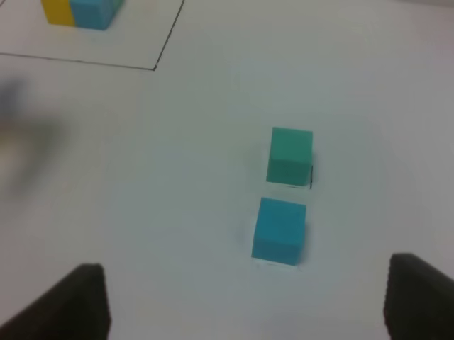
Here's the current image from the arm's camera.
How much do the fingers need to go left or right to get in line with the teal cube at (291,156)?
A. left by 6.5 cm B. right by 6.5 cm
B
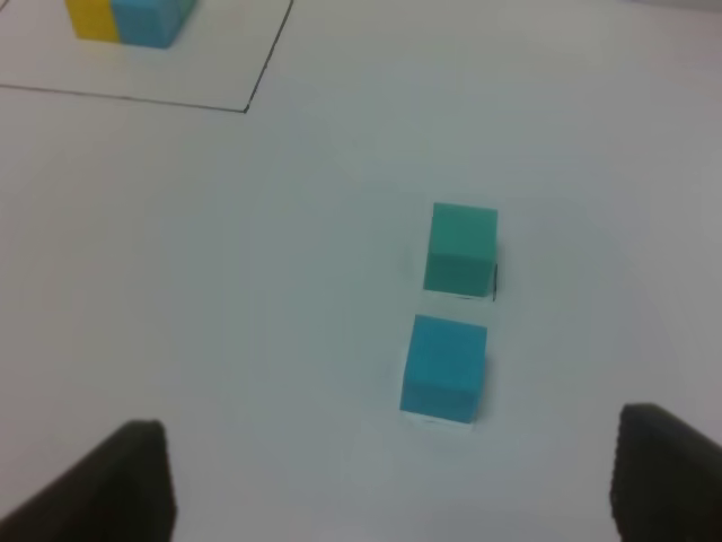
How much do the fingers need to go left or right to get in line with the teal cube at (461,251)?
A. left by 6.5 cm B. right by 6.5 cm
B
